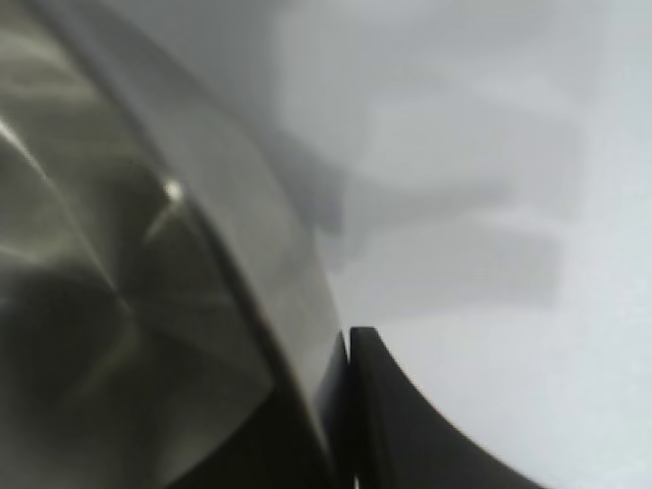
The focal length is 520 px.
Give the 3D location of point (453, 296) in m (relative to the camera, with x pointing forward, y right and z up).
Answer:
(0.152, 0.036, -0.019)

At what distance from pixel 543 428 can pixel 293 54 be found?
13.0 centimetres

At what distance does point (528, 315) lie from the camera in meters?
0.150

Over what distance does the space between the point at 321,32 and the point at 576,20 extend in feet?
0.213

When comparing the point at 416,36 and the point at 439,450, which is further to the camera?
the point at 416,36

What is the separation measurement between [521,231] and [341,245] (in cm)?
5.0

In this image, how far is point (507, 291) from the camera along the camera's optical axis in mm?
150

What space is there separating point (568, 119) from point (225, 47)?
0.095m

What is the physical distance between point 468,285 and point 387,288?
0.91 inches

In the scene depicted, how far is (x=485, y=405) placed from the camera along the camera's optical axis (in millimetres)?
157

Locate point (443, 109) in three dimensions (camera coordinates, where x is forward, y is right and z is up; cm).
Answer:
(14.2, 3.1, 3.4)

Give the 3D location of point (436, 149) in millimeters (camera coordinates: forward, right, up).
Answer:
(144, 30, 23)

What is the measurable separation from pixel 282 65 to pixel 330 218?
0.045 metres

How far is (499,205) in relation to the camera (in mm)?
145

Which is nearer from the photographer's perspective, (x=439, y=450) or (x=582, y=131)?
(x=439, y=450)

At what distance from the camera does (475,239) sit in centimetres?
14.8

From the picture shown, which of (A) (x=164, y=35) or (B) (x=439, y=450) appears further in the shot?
(A) (x=164, y=35)

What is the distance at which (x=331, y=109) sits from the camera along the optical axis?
147mm

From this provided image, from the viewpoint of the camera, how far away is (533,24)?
134mm

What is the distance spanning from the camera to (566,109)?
0.450ft

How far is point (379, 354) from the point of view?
0.103 metres
